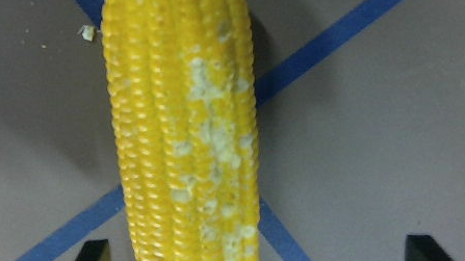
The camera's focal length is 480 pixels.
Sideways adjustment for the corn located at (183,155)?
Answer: Left: 2.3 centimeters.
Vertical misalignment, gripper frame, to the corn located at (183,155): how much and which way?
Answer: Up: 3.1 centimeters.
